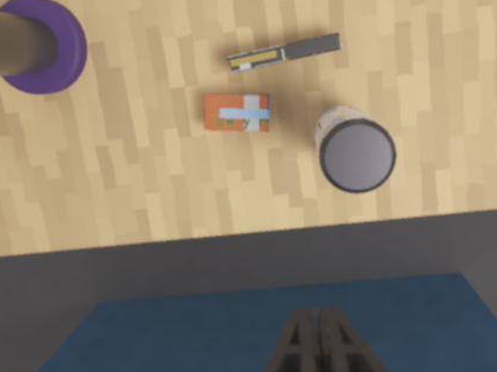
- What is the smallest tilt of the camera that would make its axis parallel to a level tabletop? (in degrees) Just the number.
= 75
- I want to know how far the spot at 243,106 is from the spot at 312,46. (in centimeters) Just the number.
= 8
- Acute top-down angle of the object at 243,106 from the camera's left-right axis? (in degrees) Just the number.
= 0
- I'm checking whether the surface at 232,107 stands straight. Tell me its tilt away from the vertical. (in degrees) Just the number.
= 90
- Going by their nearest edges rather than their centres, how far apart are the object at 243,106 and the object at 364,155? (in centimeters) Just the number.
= 4
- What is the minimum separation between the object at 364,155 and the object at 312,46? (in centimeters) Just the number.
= 5
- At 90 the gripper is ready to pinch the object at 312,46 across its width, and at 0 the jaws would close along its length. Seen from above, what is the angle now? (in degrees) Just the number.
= 10
